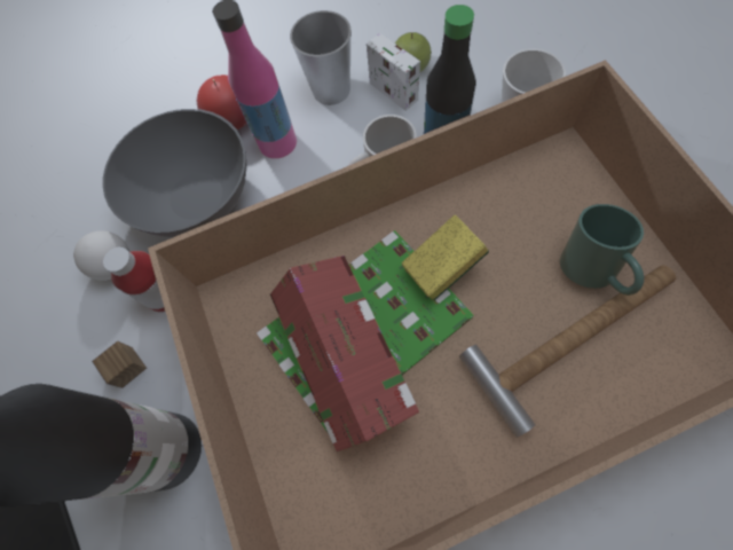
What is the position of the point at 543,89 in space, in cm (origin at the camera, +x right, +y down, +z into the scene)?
(21.7, -22.7, 58.2)

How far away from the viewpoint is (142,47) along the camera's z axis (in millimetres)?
828

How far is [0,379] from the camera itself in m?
0.62

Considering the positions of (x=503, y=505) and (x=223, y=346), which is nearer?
(x=503, y=505)

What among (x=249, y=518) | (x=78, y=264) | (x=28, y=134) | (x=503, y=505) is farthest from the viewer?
(x=28, y=134)

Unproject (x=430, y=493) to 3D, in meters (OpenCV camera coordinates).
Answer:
(0.071, 0.245, 0.532)

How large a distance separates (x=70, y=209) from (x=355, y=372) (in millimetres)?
526

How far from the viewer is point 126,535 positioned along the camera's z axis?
542 millimetres

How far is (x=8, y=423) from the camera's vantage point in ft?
1.06

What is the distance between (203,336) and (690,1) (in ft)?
3.01

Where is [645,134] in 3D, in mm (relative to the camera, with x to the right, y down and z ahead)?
(337, -169, 573)

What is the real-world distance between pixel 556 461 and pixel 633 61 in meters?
0.61

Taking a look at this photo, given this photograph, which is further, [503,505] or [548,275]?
[548,275]

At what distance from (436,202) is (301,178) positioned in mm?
203

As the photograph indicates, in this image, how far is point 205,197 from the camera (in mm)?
698

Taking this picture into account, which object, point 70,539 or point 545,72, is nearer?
point 70,539

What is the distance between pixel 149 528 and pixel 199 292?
0.28 m

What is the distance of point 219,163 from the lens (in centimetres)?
70.9

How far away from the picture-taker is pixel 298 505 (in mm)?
537

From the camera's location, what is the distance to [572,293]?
0.60m

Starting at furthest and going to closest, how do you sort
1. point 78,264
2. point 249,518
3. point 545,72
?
point 545,72
point 78,264
point 249,518

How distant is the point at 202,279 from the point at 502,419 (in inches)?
16.58

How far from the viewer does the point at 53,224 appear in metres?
0.71
